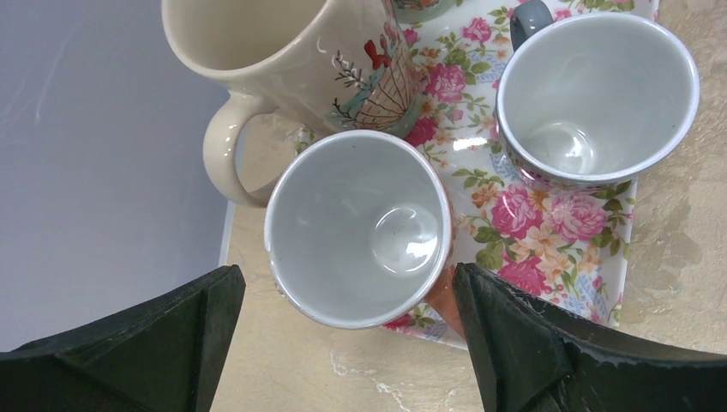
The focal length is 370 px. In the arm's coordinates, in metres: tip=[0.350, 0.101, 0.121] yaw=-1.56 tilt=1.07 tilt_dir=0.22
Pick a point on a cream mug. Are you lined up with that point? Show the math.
Cream mug: at (309, 59)
Where the gripper would land if lowered vertically: (407, 276)
Error right in the image ~ -0.005 m
Error up in the image ~ 0.078 m
Image right, in the arm's axes = (cos(yaw), sin(yaw)) = (cos(-1.56), sin(-1.56)) = (0.011, -1.000)
Image up, in the arm's axes = (-sin(yaw), cos(yaw)) = (1.000, 0.011)
Move = error right * image right + error up * image up = -0.005 * (0.011, -1.000) + 0.078 * (1.000, 0.011) = (0.078, 0.006) m
New position = tip + move = (0.350, 0.101) + (0.078, 0.006) = (0.428, 0.107) m
Distance to move = sqrt(0.078**2 + 0.006**2) = 0.078 m
Lined up (within 0.02 m)? 0.078 >= 0.02, so no
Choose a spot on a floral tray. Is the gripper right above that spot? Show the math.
Floral tray: at (549, 238)
Where the gripper would land if lowered vertically: (407, 276)
Error right in the image ~ 0.084 m
Error up in the image ~ 0.022 m
Image right, in the arm's axes = (cos(yaw), sin(yaw)) = (cos(-1.56), sin(-1.56)) = (0.011, -1.000)
Image up, in the arm's axes = (-sin(yaw), cos(yaw)) = (1.000, 0.011)
Move = error right * image right + error up * image up = 0.084 * (0.011, -1.000) + 0.022 * (1.000, 0.011) = (0.023, -0.084) m
New position = tip + move = (0.350, 0.101) + (0.023, -0.084) = (0.373, 0.017) m
Distance to move = sqrt(0.023**2 + (-0.084)**2) = 0.087 m
Lined up (within 0.02 m)? 0.087 >= 0.02, so no
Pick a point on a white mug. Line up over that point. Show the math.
White mug: at (597, 102)
Where the gripper would land if lowered vertically: (407, 276)
Error right in the image ~ 0.108 m
Error up in the image ~ 0.085 m
Image right, in the arm's axes = (cos(yaw), sin(yaw)) = (cos(-1.56), sin(-1.56)) = (0.011, -1.000)
Image up, in the arm's axes = (-sin(yaw), cos(yaw)) = (1.000, 0.011)
Move = error right * image right + error up * image up = 0.108 * (0.011, -1.000) + 0.085 * (1.000, 0.011) = (0.086, -0.107) m
New position = tip + move = (0.350, 0.101) + (0.086, -0.107) = (0.436, -0.006) m
Distance to move = sqrt(0.086**2 + (-0.107)**2) = 0.137 m
Lined up to begin with (within 0.02 m)? 0.137 >= 0.02, so no
